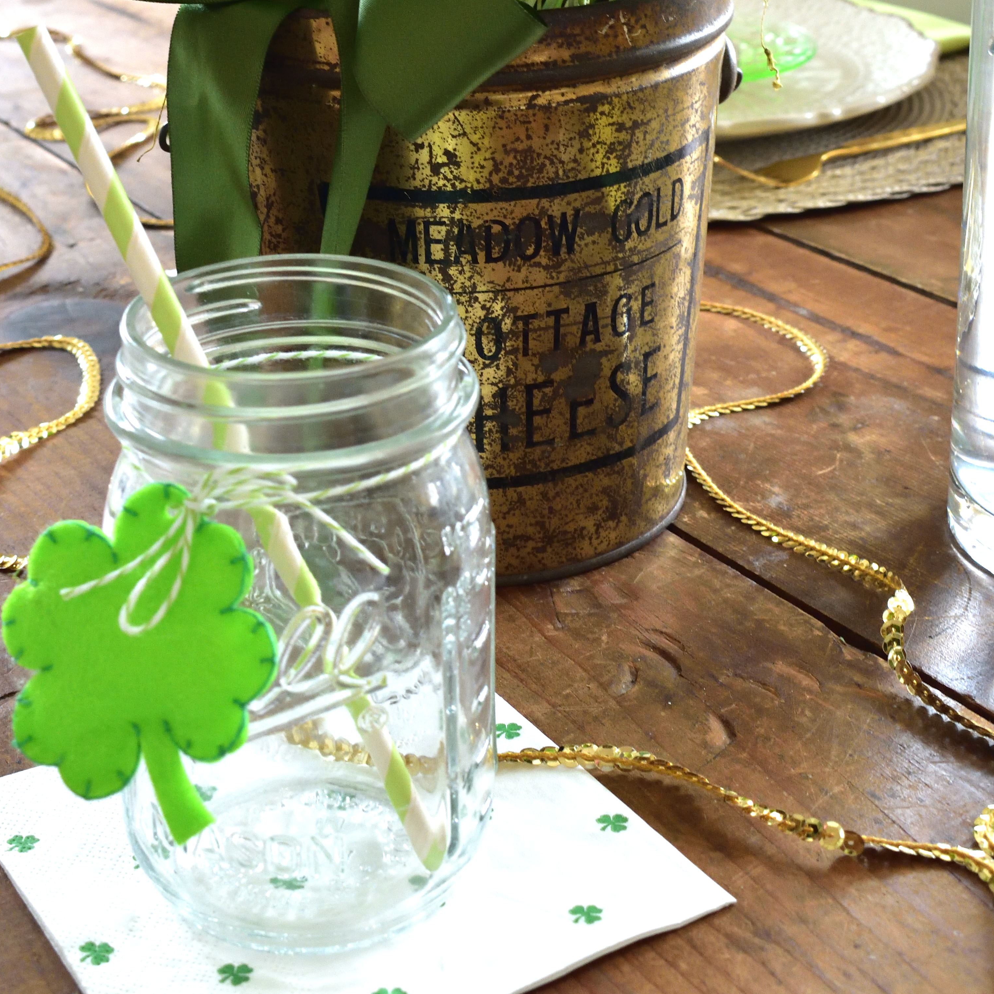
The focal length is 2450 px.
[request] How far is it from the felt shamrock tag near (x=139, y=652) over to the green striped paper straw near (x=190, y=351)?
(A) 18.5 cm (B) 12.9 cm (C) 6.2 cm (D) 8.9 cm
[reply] C
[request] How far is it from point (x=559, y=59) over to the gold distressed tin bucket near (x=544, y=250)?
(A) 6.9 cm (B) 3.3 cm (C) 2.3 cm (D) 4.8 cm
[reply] D
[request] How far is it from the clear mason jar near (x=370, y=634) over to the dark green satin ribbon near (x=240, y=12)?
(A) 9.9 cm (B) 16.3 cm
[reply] B
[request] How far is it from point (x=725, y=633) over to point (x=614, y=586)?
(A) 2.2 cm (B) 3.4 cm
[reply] B
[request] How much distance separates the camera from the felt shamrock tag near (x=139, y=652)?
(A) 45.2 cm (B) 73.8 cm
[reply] A
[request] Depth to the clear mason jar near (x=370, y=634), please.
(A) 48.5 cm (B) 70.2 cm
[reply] A
